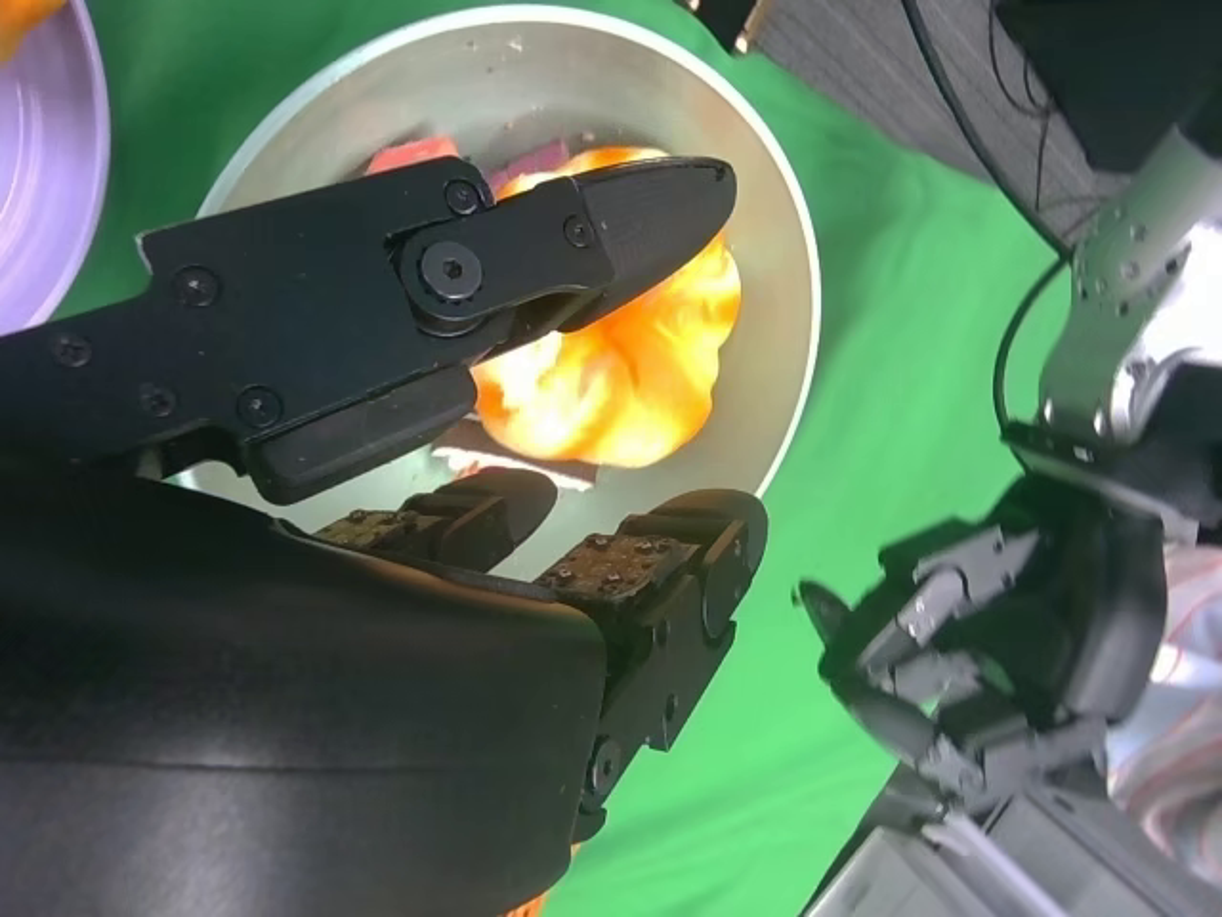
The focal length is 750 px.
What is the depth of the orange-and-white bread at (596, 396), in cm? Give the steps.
Actual size ≈ 8.8 cm
Opposite edges: (506, 446), (734, 322)
Size in pixels = √((734 − 506)² + (446 − 322)²) = 260 px
Distance from the camera = focal length × actual size ÷ size in pixels = 750 × 8.8 ÷ 260 = 25.4 cm
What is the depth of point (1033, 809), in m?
2.146
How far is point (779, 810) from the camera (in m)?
0.562
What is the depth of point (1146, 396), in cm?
25.1
